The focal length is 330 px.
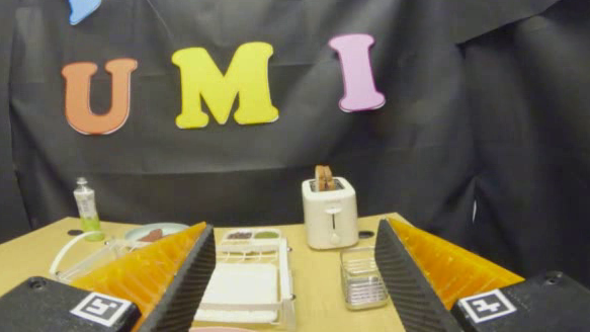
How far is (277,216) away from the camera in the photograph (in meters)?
1.085

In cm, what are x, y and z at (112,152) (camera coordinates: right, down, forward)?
(-62.5, -2.4, 100.4)

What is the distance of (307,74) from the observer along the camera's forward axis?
41.41 inches

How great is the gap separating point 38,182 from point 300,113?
1055mm

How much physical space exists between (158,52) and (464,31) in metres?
1.111

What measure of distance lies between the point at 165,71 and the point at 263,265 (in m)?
0.774

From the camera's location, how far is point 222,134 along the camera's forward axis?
1.043 metres

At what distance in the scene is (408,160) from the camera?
1.102m

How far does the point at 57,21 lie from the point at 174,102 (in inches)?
25.91

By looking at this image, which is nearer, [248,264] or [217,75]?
[248,264]

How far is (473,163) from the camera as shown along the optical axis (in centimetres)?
108.9

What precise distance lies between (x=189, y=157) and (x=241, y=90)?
30.6 centimetres

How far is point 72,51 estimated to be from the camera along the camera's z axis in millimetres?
927

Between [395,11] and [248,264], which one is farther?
[395,11]

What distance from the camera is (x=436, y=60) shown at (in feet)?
3.445

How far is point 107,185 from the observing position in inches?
39.95

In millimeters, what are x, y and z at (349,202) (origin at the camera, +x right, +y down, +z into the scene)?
(125, 102, 752)

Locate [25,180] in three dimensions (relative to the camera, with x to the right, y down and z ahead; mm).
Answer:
(-1046, 146, 954)

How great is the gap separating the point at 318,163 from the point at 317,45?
464 mm

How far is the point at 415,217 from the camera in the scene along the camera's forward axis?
1.125 m
